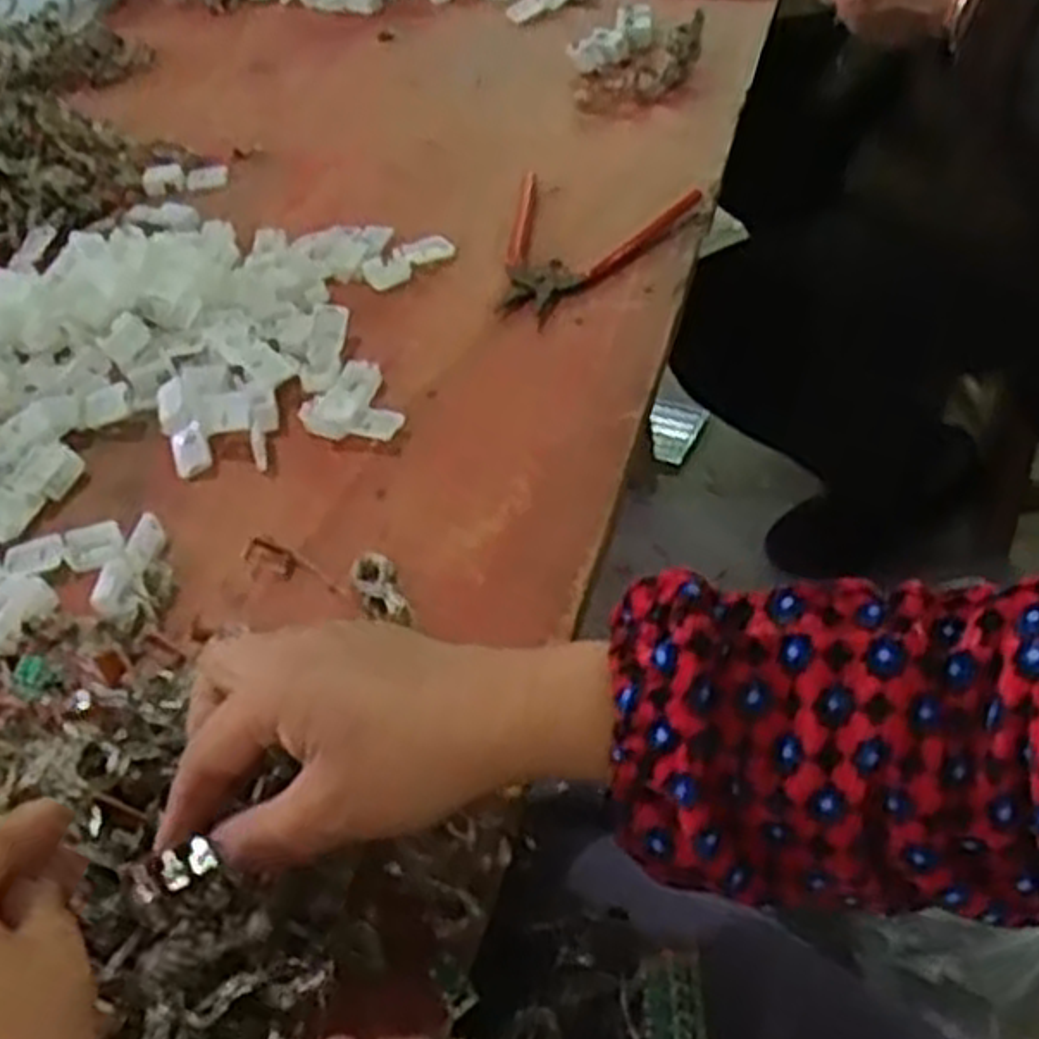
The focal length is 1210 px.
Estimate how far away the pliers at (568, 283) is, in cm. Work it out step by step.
Edge pixels: (525, 200), (703, 200)
True span parallel to the image plane ≈ 10.5 cm
Span in the image = 703 − 525 = 178 px
Distance = focal length × true span / span in the image = 1210 × 10.5 / 178 = 71.4 cm
